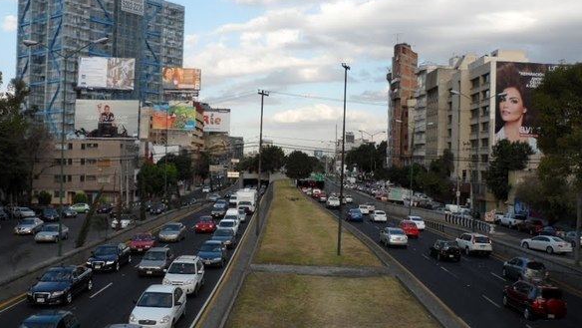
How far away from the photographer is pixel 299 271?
33.1 metres

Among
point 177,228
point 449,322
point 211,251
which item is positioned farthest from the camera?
point 177,228

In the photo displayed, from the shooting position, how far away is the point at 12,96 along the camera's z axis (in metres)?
74.4

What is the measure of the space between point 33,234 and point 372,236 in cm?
2862

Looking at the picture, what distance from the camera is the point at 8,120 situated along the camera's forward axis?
2851 inches

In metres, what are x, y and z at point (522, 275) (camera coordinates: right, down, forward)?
(12.03, 5.80, 32.21)

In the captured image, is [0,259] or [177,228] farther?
[177,228]

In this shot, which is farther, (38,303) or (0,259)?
(0,259)

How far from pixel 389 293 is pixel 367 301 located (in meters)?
2.27

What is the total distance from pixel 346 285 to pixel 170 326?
1154 centimetres

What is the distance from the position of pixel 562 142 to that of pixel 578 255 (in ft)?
27.3

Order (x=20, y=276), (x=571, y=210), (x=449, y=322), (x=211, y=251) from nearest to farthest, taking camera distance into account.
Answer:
(x=449, y=322) < (x=20, y=276) < (x=211, y=251) < (x=571, y=210)

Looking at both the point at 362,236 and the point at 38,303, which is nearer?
the point at 38,303

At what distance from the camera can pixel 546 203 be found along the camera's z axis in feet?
211

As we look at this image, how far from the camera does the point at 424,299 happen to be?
26.2 metres

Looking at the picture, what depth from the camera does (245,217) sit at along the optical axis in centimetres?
6792

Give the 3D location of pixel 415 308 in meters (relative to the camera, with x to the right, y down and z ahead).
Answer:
(4.92, 5.73, 24.59)

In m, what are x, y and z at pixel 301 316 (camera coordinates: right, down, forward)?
(0.38, 5.55, 22.54)

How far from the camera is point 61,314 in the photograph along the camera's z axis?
57.5 feet

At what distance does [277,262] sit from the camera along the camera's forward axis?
35692 millimetres

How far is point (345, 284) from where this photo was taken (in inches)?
1159

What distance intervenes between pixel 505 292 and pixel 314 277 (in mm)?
9374

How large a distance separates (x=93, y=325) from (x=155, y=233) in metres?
33.0
